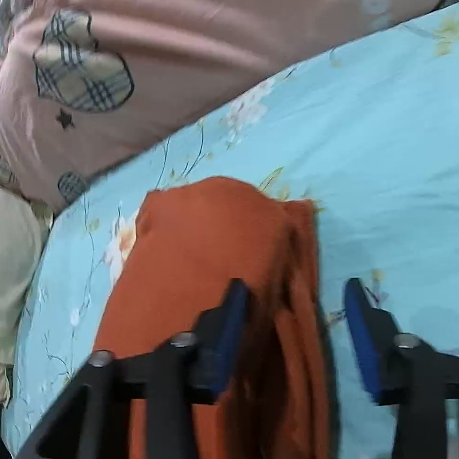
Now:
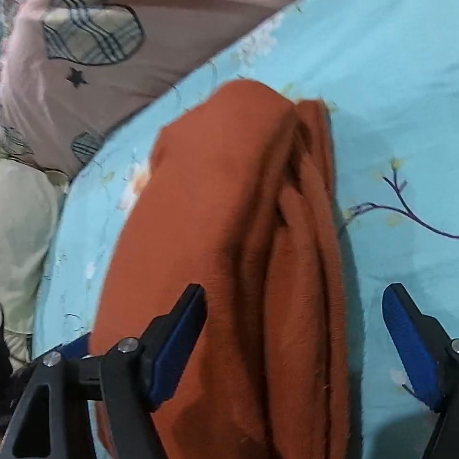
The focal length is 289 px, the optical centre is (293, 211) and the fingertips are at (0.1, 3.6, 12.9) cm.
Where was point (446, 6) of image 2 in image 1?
[440, 91]
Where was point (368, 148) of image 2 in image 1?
[352, 257]
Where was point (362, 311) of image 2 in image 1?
[340, 410]
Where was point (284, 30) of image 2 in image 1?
[275, 98]
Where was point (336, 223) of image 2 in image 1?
[319, 326]
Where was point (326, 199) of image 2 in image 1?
[311, 304]
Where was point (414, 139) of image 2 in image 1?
[397, 250]
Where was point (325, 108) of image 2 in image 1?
[313, 209]
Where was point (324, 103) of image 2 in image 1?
[312, 204]
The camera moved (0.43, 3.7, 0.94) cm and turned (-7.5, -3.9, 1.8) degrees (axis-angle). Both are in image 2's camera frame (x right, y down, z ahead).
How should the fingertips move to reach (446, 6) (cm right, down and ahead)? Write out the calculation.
Same point in image 1: (440, 91)
Lens distortion: too large to triangulate
Depth ~ 15.1 cm
Right of the camera ~ 11.3 cm
Down from the camera ~ -15.2 cm
From the fingertips = (right, down, depth) - fingertips = (11.3, -15.2, 15.1) - (0.1, 3.6, 12.9) = (11.2, -18.8, 2.2) cm
If I closed now, would that point be between the fingertips? no
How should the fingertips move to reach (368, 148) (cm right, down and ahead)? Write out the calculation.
Same point in image 1: (352, 257)
Lens distortion: small
With the camera's turn undone = (352, 257) rotated by (7.5, 3.9, -1.8) degrees = (373, 217)
Shift in y = 217 - 148 = 69 px
Pixels from centre = 217 - 211 = 6 px
Depth = (focal length * move down - pixels from centre * move ahead) / shift = (289 * 3.7 - 6 * 0.94) / 69 = (1069.3 - 5.64) / 69 = 1063.66 / 69 = 15.4 cm
Right of the camera ~ 4.1 cm
Down from the camera ~ -3.5 cm
From the fingertips = (right, down, depth) - fingertips = (4.1, -3.5, 15.4) - (0.1, 3.6, 12.9) = (4.0, -7.1, 2.5) cm
If I closed now, would that point be between the fingertips? no
